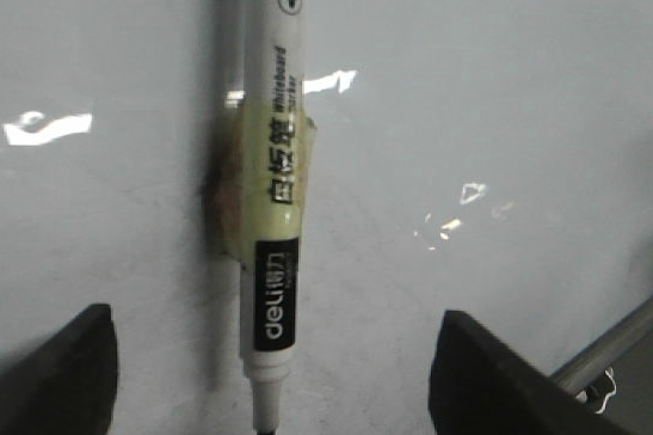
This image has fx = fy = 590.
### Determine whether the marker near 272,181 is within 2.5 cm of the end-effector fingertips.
No

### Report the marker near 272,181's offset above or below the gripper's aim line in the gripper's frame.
Up 2.3 cm

